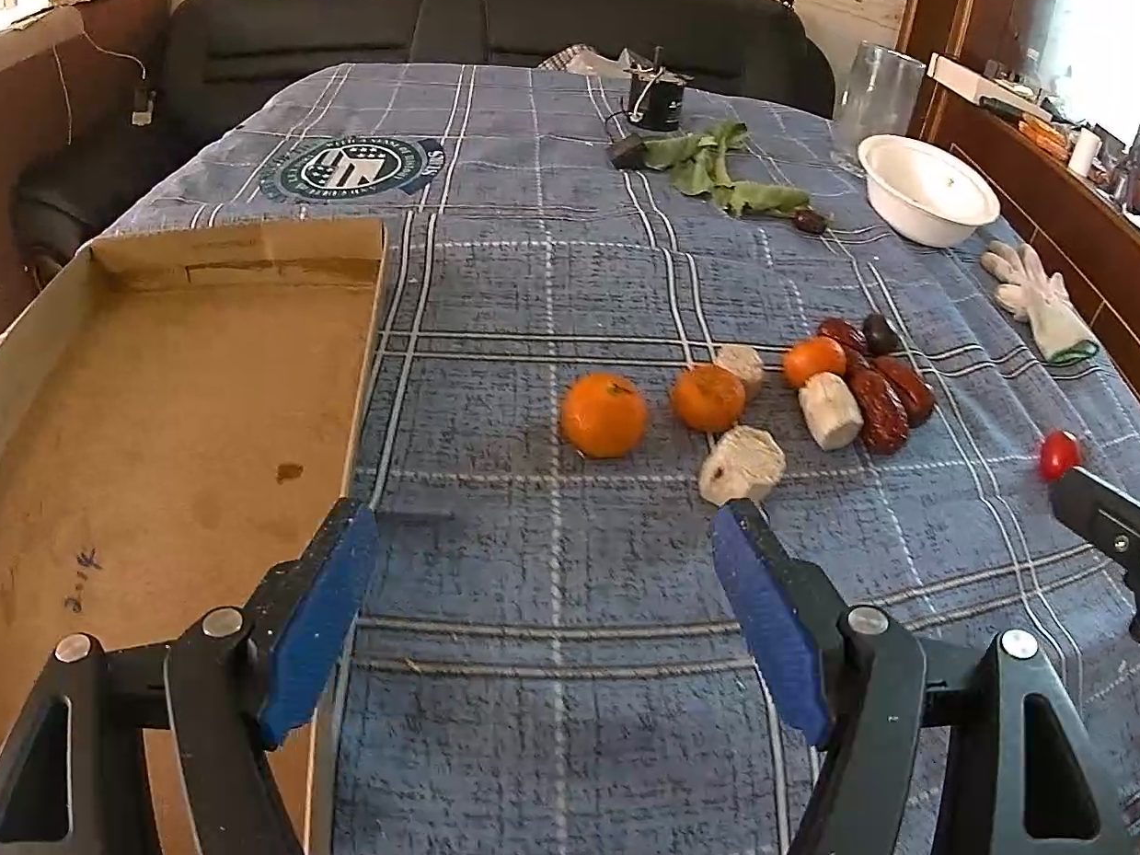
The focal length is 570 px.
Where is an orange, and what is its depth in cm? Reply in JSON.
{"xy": [602, 415], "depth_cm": 22.5}
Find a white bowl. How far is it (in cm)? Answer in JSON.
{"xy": [924, 190], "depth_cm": 46.7}
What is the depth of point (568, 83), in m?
0.647
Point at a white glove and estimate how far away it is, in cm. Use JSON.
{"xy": [1020, 265], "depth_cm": 39.6}
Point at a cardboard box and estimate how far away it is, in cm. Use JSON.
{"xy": [152, 440], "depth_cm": 20.8}
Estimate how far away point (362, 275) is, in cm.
30.7
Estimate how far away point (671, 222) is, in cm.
38.2
